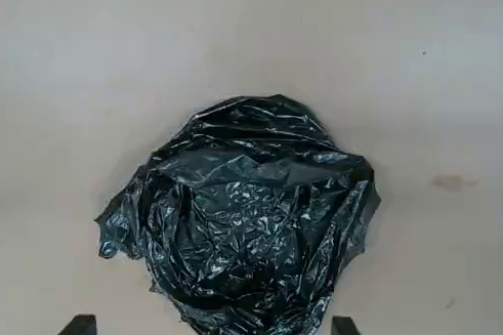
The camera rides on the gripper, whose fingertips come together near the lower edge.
the bag located at [246, 209] separation from fingertips (inches): 17
